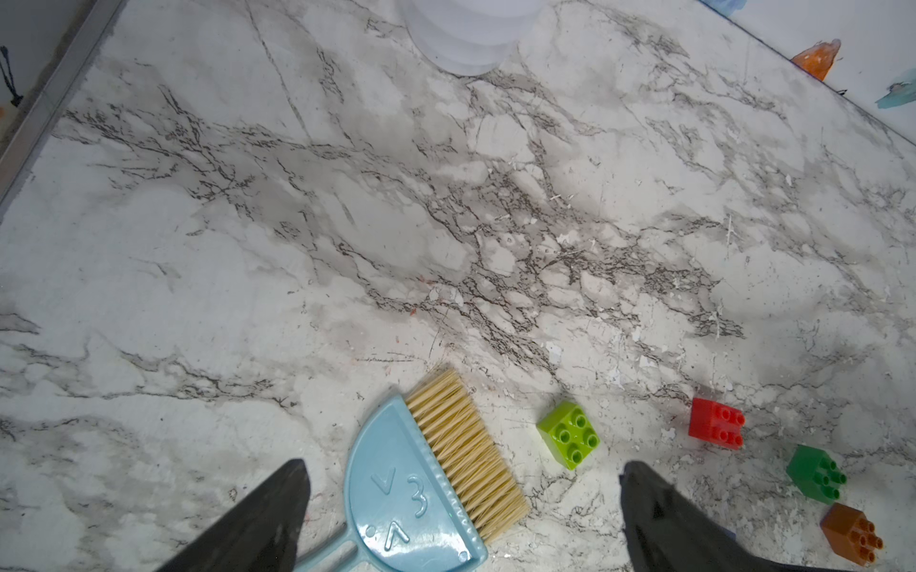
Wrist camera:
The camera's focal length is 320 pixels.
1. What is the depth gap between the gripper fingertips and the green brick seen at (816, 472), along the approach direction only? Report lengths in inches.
Roughly 5.0in.
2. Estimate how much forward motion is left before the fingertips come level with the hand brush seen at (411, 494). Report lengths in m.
Around 0.072m to go.
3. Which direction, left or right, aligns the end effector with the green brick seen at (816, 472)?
Right!
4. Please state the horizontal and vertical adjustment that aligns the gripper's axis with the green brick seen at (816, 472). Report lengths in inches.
It's 12.6in to the right and 7.0in down.
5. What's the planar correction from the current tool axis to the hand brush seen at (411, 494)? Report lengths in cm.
It's 3.4cm to the left and 12.2cm down in the gripper's frame.
